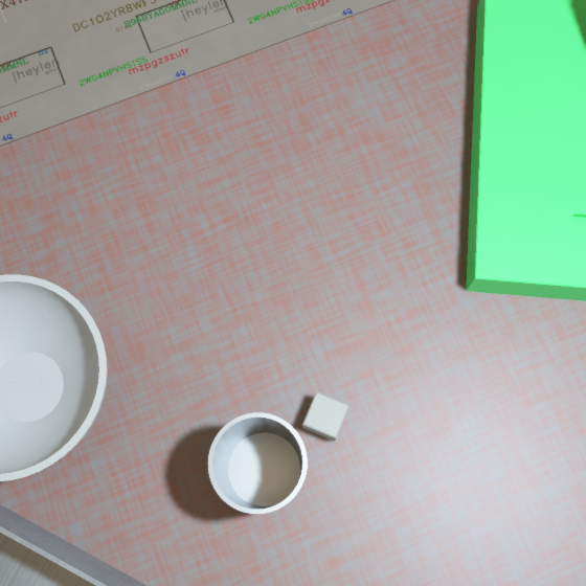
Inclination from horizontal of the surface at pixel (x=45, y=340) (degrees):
40 deg
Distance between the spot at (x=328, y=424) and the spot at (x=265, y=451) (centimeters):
3 cm
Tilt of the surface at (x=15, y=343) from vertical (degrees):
51 deg
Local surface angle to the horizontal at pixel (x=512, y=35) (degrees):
0 deg
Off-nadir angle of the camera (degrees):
15 deg
